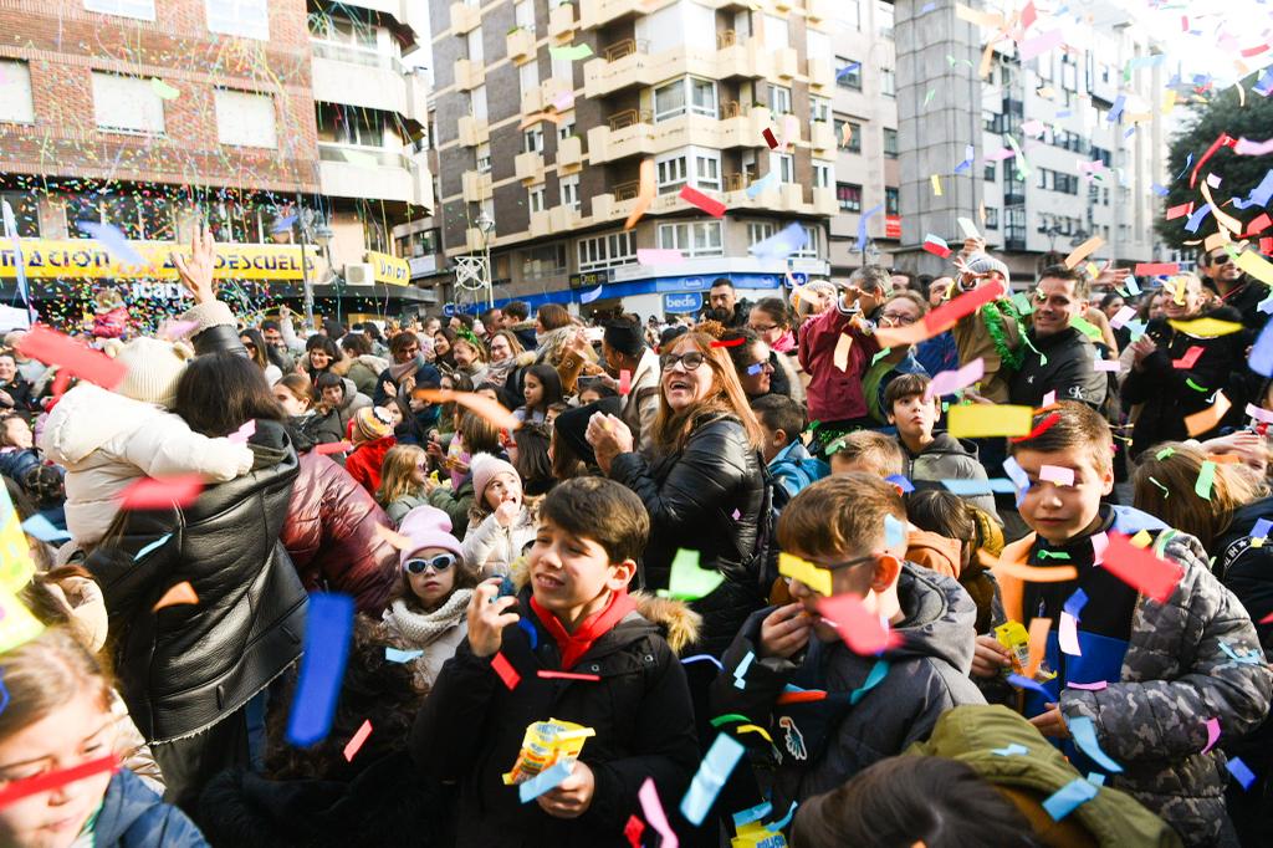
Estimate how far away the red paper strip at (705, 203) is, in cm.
566.8
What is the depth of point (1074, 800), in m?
1.258
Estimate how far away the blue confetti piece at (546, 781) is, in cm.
177.4
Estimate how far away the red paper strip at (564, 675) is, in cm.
208.4
